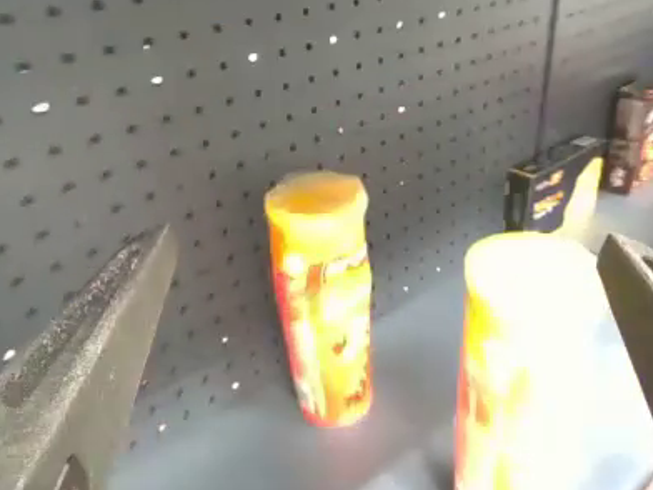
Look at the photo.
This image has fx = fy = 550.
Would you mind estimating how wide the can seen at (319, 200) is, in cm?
about 7.2 cm
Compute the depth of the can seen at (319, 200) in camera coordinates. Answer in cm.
about 38.0 cm
